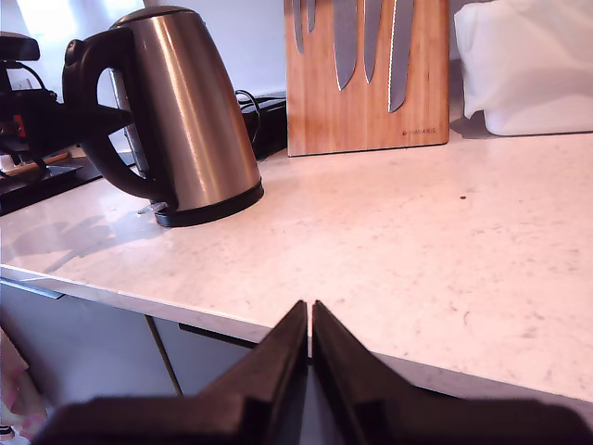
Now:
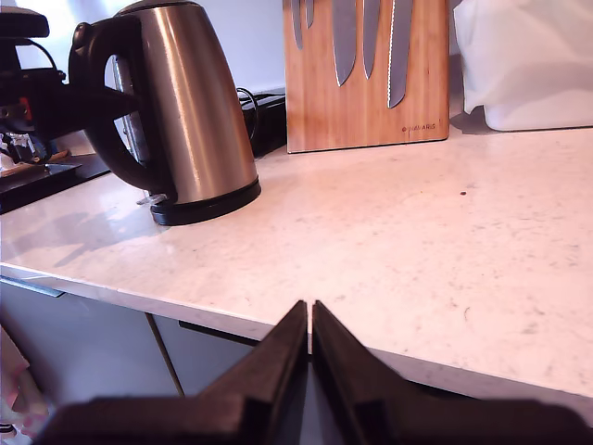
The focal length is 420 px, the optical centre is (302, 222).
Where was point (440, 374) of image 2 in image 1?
[440, 377]
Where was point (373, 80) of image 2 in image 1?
[374, 84]
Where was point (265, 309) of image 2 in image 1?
[265, 312]
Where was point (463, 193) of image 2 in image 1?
[463, 197]
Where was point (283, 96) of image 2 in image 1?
[283, 100]
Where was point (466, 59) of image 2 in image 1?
[466, 65]
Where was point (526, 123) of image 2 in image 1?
[526, 128]
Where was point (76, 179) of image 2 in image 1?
[76, 181]
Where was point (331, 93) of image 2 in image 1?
[331, 97]
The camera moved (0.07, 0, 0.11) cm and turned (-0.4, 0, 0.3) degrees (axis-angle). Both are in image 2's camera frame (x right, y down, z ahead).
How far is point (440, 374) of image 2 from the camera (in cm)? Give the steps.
Same point in image 1: (440, 377)
Lens distortion: small
Without the rotation = (440, 377) rotated by (0.4, 0, -0.3) degrees = (440, 373)
Disparity in y = 373 - 374 = -1 px, too small to triangulate
Depth by eye ≈ 22.6 cm
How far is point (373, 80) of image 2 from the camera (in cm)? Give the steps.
Same point in image 1: (374, 84)
Lens distortion: small
Without the rotation = (374, 84) rotated by (0.4, 0, -0.3) degrees = (373, 80)
Disparity in x = 373 - 373 = 0 px, too small to triangulate
Depth by eye ≈ 66.9 cm
